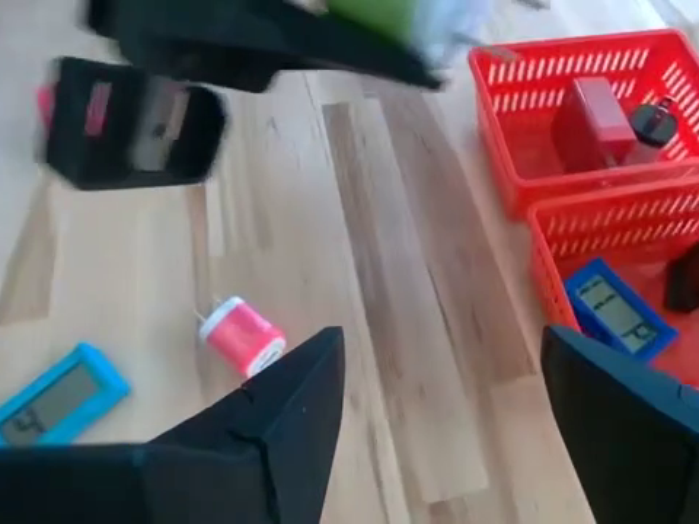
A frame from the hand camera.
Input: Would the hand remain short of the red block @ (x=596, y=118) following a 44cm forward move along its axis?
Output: no
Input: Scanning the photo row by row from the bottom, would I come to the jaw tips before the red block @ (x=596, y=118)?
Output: yes
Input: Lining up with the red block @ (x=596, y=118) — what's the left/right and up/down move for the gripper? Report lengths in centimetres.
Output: right by 10.7, up by 3.6
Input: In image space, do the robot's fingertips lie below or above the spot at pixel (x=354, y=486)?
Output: above
